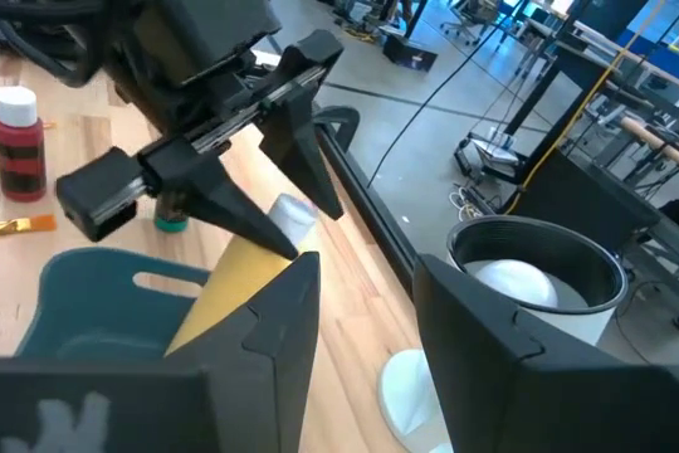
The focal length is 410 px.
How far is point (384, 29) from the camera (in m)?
4.275
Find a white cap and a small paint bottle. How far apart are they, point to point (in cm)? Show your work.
White cap: at (15, 98), depth ≈ 31.0 cm
Small paint bottle: at (18, 132), depth ≈ 32.0 cm
Offset in the image plane ≈ 2.5 cm
Depth offset = 32.0 − 31.0 = 1.0 cm
Distance = √(offset in the image plane² + depth offset²) = √(2.5² + 1.0²) = 2.7 cm
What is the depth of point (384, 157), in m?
2.596
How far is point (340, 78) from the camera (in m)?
3.297
